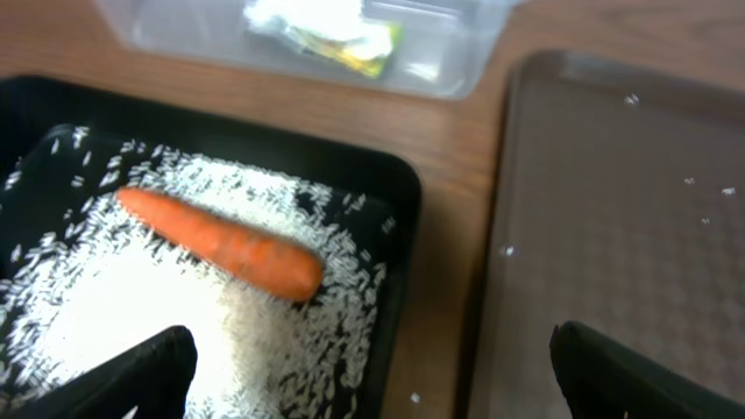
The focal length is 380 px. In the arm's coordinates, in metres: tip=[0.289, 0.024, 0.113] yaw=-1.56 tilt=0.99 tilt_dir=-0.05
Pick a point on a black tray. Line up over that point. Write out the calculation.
Black tray: pixel (42, 103)
Spot straight below the gripper: (350, 388)
Offset right in the image ~ -0.210 m
Offset up in the image ~ 0.165 m
Image right, in the arm's axes = (cos(yaw), sin(yaw)) = (cos(-1.56), sin(-1.56)) = (0.011, -1.000)
Image up, in the arm's axes = (-sin(yaw), cos(yaw)) = (1.000, 0.011)
Move = offset right * image right + offset up * image up = -0.210 * (0.011, -1.000) + 0.165 * (1.000, 0.011) = (0.163, 0.212) m
Target = tip + move = (0.289, 0.024) + (0.163, 0.212) = (0.452, 0.236) m
Length of the move = sqrt(0.163**2 + 0.212**2) = 0.267 m
Lined up before the move (within 0.02 m)? 0.267 >= 0.02, so no
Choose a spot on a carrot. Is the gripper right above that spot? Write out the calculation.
Carrot: pixel (262, 257)
Spot straight below the gripper: (350, 388)
Offset right in the image ~ -0.049 m
Offset up in the image ~ 0.060 m
Image right, in the arm's axes = (cos(yaw), sin(yaw)) = (cos(-1.56), sin(-1.56)) = (0.011, -1.000)
Image up, in the arm's axes = (-sin(yaw), cos(yaw)) = (1.000, 0.011)
Move = offset right * image right + offset up * image up = -0.049 * (0.011, -1.000) + 0.060 * (1.000, 0.011) = (0.059, 0.050) m
Target = tip + move = (0.289, 0.024) + (0.059, 0.050) = (0.348, 0.074) m
Length of the move = sqrt(0.059**2 + 0.050**2) = 0.077 m
Lined up (within 0.02 m)? 0.077 >= 0.02, so no
